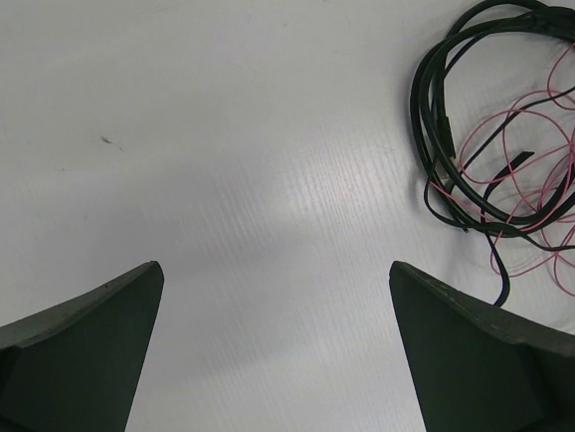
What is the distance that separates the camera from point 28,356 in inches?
2.75

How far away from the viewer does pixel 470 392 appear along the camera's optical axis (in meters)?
0.089

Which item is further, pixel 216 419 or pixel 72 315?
pixel 216 419

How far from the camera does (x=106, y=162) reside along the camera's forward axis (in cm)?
24.5

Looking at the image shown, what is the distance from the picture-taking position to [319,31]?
25.1 cm

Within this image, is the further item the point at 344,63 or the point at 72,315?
the point at 344,63

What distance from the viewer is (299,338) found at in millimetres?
259

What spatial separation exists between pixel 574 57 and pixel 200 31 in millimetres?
246

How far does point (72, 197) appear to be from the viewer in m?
0.245

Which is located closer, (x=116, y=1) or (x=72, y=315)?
(x=72, y=315)

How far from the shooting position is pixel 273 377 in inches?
10.18

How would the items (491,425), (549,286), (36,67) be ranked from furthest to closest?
(549,286) > (36,67) > (491,425)

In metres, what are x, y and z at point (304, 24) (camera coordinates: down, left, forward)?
(-0.122, -0.011, 0.251)

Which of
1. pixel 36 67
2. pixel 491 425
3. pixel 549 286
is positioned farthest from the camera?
pixel 549 286

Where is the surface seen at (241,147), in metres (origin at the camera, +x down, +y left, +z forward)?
(-0.043, 0.030, 0.251)

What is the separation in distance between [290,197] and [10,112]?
18.4cm

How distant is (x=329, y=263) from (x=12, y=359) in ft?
0.679

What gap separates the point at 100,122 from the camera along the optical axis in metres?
0.244

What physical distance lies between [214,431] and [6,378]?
0.743ft

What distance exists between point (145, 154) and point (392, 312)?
7.55 inches

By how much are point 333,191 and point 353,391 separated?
0.136 metres

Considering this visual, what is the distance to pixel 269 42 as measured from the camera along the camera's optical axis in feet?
0.818

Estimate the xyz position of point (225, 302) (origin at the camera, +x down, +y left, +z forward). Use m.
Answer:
(0.057, 0.041, 0.254)
